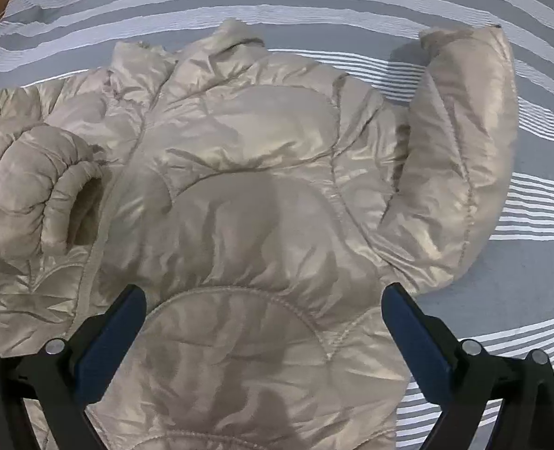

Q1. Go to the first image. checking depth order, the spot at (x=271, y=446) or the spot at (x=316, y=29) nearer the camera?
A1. The spot at (x=271, y=446)

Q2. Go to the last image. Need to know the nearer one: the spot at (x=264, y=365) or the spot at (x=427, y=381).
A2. The spot at (x=427, y=381)

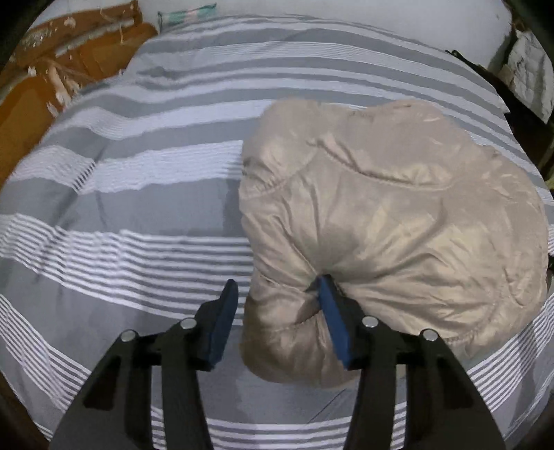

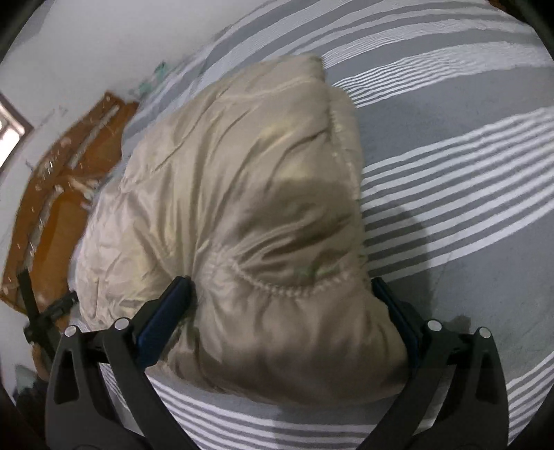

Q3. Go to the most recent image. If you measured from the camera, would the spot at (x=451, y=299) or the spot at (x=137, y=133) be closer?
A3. The spot at (x=451, y=299)

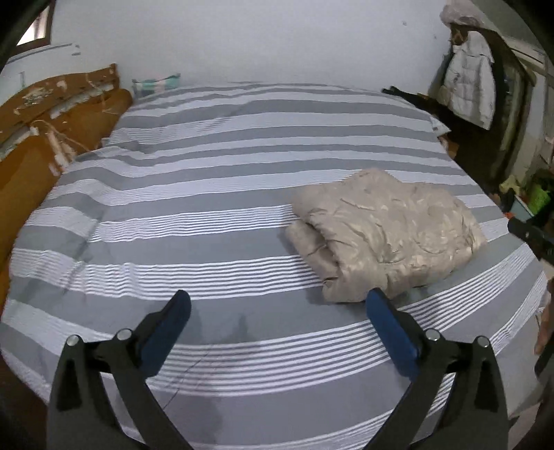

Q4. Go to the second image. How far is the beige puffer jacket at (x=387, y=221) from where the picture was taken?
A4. Approx. 4.7 inches

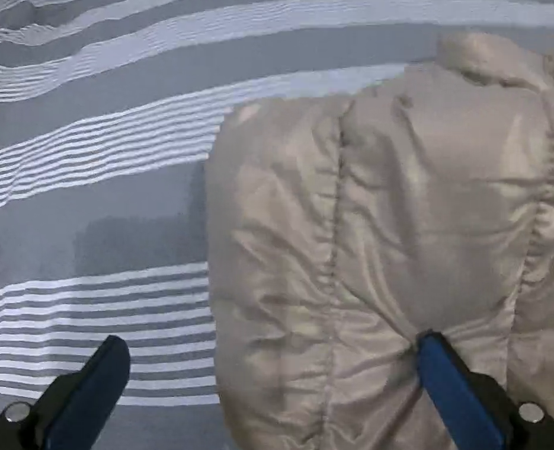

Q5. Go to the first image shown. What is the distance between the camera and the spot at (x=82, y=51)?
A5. Approx. 15.3 inches

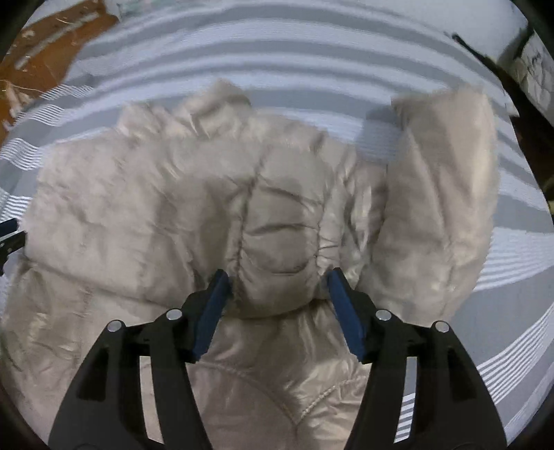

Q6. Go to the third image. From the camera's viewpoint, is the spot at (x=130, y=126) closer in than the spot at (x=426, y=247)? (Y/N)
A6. N

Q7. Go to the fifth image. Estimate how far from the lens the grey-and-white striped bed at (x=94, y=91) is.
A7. Approx. 13.7 inches

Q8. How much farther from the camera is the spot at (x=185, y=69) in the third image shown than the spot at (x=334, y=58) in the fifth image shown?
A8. 16.5 inches

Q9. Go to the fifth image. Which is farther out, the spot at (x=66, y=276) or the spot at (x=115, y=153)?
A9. The spot at (x=115, y=153)

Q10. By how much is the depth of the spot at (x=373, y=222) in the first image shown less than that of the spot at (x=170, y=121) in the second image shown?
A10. 6.2 inches

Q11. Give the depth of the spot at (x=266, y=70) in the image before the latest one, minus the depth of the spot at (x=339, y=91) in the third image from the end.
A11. -29.7 inches

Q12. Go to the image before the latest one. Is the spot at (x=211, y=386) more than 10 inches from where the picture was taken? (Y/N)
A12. N

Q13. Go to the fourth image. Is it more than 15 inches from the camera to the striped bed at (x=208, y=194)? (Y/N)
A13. Y

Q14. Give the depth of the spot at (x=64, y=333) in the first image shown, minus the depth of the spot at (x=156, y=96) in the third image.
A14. -27.3 inches

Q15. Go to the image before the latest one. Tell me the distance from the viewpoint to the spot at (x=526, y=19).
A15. Approx. 14.4 inches

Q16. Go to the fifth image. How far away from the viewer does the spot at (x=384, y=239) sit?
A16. Approx. 5.1 inches

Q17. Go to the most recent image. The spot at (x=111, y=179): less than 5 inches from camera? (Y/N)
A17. N

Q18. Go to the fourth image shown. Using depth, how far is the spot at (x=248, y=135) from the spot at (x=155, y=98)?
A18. Approx. 31.4 inches

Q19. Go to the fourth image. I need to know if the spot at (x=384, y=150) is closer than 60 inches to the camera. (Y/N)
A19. Y

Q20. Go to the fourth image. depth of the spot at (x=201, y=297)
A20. Approx. 13.2 inches

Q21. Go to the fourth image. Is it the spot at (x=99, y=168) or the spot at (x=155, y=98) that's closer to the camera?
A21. The spot at (x=99, y=168)

